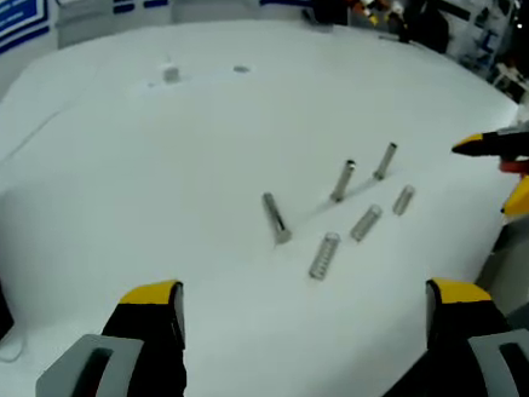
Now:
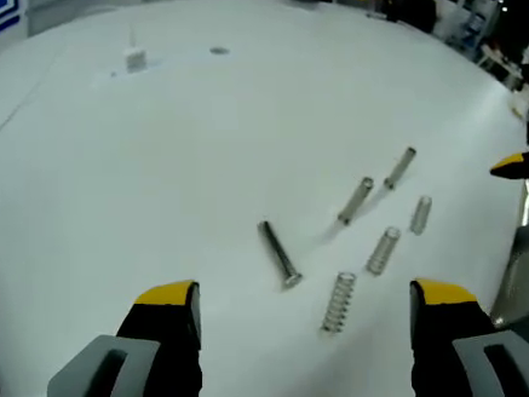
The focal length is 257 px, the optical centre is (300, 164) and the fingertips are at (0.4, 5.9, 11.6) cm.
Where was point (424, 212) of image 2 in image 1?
[406, 197]
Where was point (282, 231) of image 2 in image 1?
[281, 202]
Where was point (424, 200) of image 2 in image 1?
[408, 188]
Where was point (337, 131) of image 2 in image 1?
[337, 133]
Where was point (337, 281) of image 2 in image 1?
[324, 241]
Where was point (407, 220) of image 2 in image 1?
[390, 203]
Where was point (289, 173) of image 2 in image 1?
[293, 163]
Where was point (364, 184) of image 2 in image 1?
[348, 165]
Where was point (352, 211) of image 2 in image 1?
[342, 191]
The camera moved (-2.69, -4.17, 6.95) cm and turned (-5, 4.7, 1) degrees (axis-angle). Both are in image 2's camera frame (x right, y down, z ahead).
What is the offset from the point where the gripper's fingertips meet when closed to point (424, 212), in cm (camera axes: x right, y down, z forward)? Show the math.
Match in image 1: (406, 197)
Lens distortion: too large to triangulate
Estimated depth ~ 27.2 cm
Right of the camera ~ 14.4 cm
Down from the camera ~ 5.6 cm
From the fingertips = (right, down, depth) - fingertips = (14.4, 5.6, 27.2) - (0.4, 5.9, 11.6) = (14.0, -0.3, 15.6) cm
Would the fingertips close on that exact spot? no
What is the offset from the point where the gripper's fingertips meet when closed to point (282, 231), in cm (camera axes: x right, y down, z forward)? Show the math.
Match in image 1: (281, 202)
Lens distortion: small
With the camera's turn undone = (281, 202) rotated by (5, -4.7, -1) degrees = (260, 180)
Parallax in y = 180 - 231 = -51 px
Pixels from centre = 180 - 164 = 16 px
Depth = (focal length * move down - pixels from centre * move ahead) / parallax = (257 * (-4.17) - 16 * 6.95) / (-51) = (-1071.69 - 111.2) / (-51) = -1182.89 / (-51) = 23.2 cm
Right of the camera = (x - centre x) * depth / focal length = (282 - 300) * 23.2 / 257 = -1.6 cm
Down from the camera = (y - centre y) * depth / focal length = (231 - 164) * 23.2 / 257 = 6.0 cm
From the fingertips = (right, down, depth) - fingertips = (-1.6, 6.0, 23.2) - (0.4, 5.9, 11.6) = (-2.0, 0.1, 11.6) cm
Would the fingertips close on that exact spot? no
